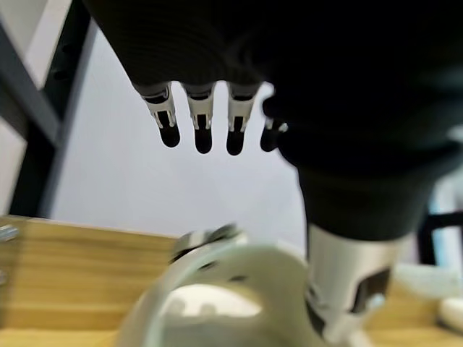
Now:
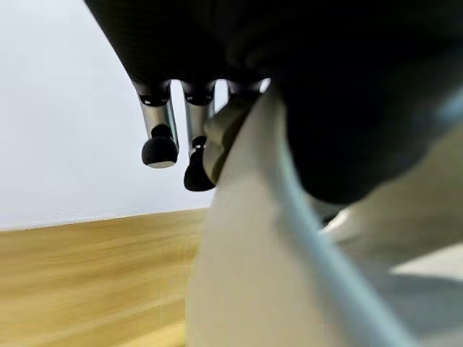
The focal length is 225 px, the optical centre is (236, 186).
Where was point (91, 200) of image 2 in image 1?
[215, 203]
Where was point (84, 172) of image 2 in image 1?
[214, 182]
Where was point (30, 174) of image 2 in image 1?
[185, 178]
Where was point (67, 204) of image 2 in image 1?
[202, 203]
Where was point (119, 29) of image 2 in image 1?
on the gripper
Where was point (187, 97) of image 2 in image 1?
on the gripper
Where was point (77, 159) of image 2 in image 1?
[212, 172]
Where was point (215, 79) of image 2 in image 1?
on the gripper
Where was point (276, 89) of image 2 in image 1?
on the gripper
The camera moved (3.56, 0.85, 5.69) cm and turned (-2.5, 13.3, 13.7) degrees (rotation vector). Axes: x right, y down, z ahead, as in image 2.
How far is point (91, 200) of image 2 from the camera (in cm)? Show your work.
Same point in image 1: (215, 203)
Lens distortion: small
Without the rotation = (215, 203) rotated by (2.5, -13.3, -13.7) degrees = (165, 205)
Shift in x = 165 - 91 = 74 px
Pixels from centre = 165 - 236 = -71 px
Depth = (focal length * move right - pixels from centre * move ahead) / shift = (225 * 3.56 - (-71) * 5.69) / 74 = (801 - (-403.99)) / 74 = 1204.99 / 74 = 16.3 cm
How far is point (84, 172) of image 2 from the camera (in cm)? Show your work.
Same point in image 1: (214, 182)
Lens distortion: small
Without the rotation = (214, 182) rotated by (2.5, -13.3, -13.7) degrees = (158, 184)
Shift in x = 158 - 84 = 74 px
Pixels from centre = 158 - 236 = -78 px
Depth = (focal length * move right - pixels from centre * move ahead) / shift = (225 * 3.56 - (-78) * 5.69) / 74 = (801 - (-443.82)) / 74 = 1244.82 / 74 = 16.8 cm
